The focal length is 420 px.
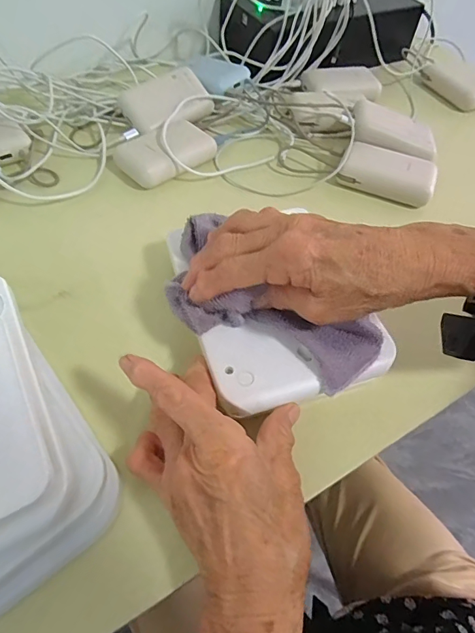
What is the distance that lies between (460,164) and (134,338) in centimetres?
55.0

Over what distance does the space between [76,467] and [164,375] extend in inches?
2.74

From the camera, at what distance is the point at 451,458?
41.30 inches

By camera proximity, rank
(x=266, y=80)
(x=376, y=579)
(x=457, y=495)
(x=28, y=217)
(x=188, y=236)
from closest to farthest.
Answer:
(x=188, y=236)
(x=28, y=217)
(x=376, y=579)
(x=266, y=80)
(x=457, y=495)

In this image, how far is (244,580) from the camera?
20.4cm

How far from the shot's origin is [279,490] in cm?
22.7

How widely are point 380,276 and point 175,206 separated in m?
0.253

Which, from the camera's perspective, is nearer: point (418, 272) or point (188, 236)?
point (418, 272)

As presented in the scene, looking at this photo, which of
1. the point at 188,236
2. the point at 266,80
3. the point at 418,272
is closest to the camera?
the point at 418,272

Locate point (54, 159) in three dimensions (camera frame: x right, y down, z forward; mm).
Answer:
(-200, -172, 456)

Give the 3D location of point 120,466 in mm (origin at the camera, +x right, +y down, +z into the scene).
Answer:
(-76, 98, 273)

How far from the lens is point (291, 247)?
0.245 metres

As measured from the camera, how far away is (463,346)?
279mm

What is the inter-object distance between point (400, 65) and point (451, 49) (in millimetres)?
147

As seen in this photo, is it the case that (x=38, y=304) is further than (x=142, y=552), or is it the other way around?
(x=38, y=304)

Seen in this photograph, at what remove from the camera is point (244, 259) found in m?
0.263

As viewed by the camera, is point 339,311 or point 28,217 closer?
point 339,311

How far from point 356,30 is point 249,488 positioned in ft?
2.054

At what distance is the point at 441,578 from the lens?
442 millimetres

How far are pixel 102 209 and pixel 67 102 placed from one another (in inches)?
7.54

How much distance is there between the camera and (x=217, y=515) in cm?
21.2

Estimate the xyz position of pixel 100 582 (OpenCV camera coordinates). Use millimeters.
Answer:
(-79, 154, 242)

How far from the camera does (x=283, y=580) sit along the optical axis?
201mm
